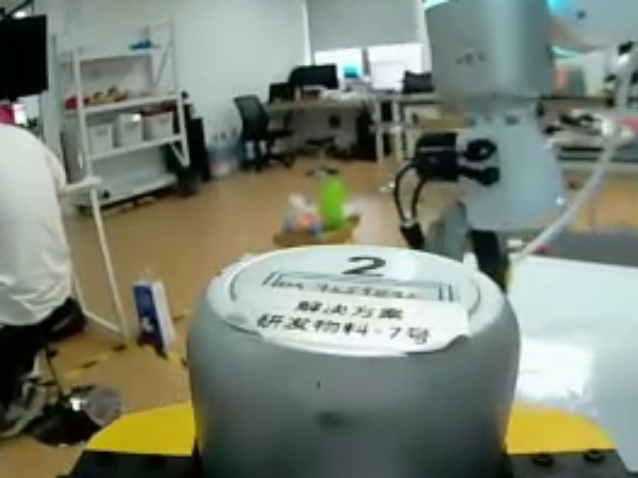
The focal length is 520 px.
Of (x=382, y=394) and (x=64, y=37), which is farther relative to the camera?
(x=64, y=37)

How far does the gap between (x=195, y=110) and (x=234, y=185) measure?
1009mm

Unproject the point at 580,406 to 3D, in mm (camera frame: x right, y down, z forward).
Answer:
(222, 151, 388)

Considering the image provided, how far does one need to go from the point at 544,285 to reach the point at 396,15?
5304 mm

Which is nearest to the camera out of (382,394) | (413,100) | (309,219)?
(382,394)

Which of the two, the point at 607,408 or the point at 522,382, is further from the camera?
the point at 522,382

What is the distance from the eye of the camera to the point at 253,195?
459.3cm

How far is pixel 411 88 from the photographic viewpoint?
5.22 meters

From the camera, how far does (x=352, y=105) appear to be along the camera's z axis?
523.2 centimetres

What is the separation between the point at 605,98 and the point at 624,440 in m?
4.87

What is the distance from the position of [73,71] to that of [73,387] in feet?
10.75

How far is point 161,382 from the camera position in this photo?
187.7 centimetres

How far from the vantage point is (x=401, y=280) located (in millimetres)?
83

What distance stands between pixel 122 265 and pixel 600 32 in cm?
318.6

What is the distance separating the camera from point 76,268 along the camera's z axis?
321.3 cm

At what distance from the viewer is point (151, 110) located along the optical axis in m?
4.85

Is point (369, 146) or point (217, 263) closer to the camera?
point (217, 263)

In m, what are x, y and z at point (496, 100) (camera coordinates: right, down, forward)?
(0.123, -0.096, 0.335)

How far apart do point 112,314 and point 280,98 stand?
389.1cm

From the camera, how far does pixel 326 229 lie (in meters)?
2.92

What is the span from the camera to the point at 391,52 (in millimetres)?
5437

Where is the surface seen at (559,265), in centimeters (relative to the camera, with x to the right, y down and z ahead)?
(33.6, 4.3, 66.8)

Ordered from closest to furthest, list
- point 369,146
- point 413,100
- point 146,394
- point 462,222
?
1. point 462,222
2. point 146,394
3. point 413,100
4. point 369,146
